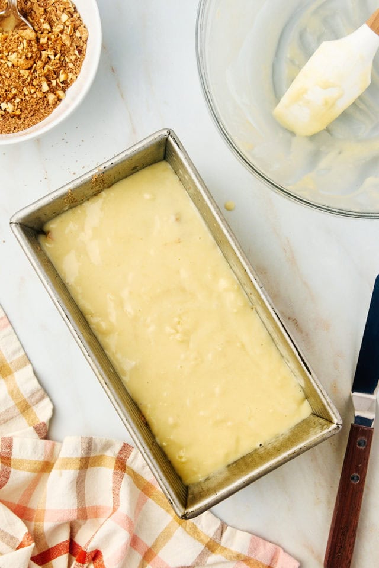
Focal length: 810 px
### I'd like the real length of the metal loaf pan, please. Reply in plain English.
In real life, the metal loaf pan is about 23.2 centimeters long.

### Give your best guess for how wide the metal loaf pan is. Reply in plain English.
The metal loaf pan measures 12.4 centimeters across.

### How wide is the pale yellow batter from the gripper's point of view? Reply in plain English.
Edge to edge, the pale yellow batter spans 10.1 centimeters.

